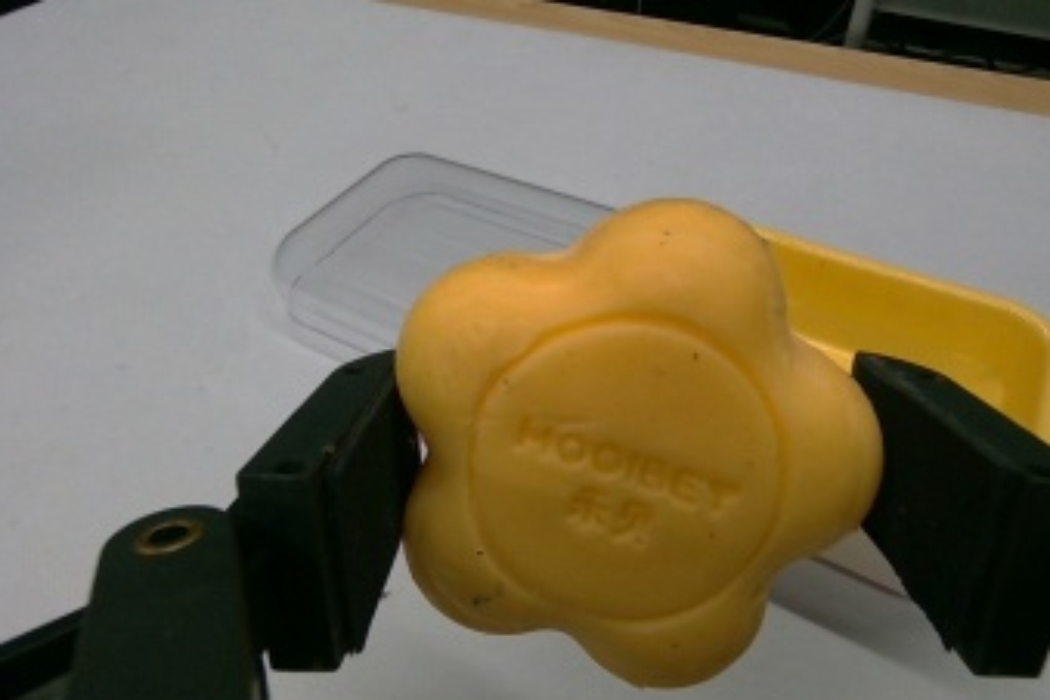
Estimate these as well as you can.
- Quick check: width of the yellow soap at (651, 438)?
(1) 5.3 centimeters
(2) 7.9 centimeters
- 1
